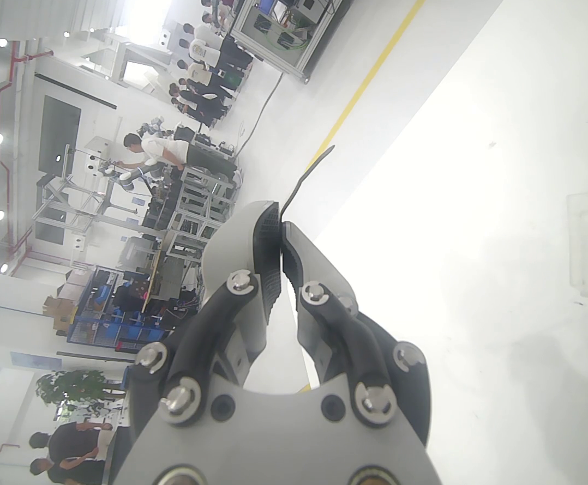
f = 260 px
between point 361,189 and point 177,85 which is further from camera
Tell me briefly. -> Point 177,85 is farther.
What is the Euclidean distance between point 112,198 and point 193,236? [m] Round it. Tell me briefly. -> ~1.8m
Guess how far point 193,236 is from the lens. [m] Round it. Tell me briefly. -> 3.7m or so.
Of point 358,14 and point 146,230, which lies nearer to the camera? Tell me briefly. -> Point 358,14 is closer to the camera.
Pick the nearer of point 112,198 and point 61,149. Tell me briefly. -> That would be point 112,198.
how far apart point 361,189 and point 61,149
[m] Round it. Tell me briefly. -> Around 7.2m.
